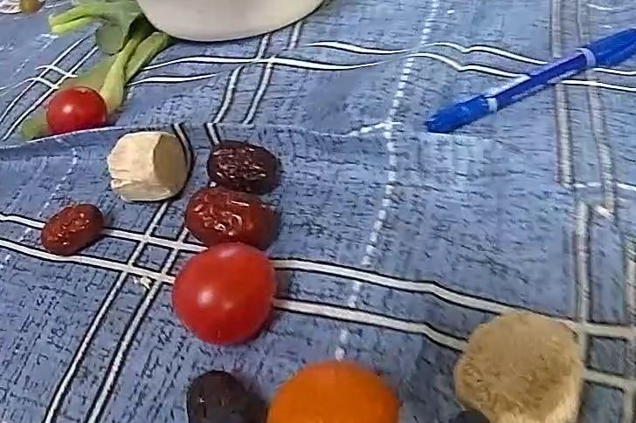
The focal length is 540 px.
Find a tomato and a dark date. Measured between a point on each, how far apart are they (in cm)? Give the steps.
Tomato: at (224, 293), depth ≈ 14.8 cm
Dark date: at (219, 398), depth ≈ 13.7 cm
Gap in the image plane ≈ 2.8 cm
Depth gap = 14.8 - 13.7 = 1.1 cm
Total distance = sqrt(gap in the image plane^2 + depth gap^2) = sqrt(2.8^2 + 1.1^2) = 3.0 cm
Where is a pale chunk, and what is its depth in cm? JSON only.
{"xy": [521, 378], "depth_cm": 11.8}
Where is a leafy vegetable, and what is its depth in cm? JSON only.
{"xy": [114, 47], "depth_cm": 30.6}
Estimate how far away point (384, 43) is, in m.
0.250
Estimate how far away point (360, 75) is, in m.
0.234
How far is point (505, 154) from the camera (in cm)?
17.7
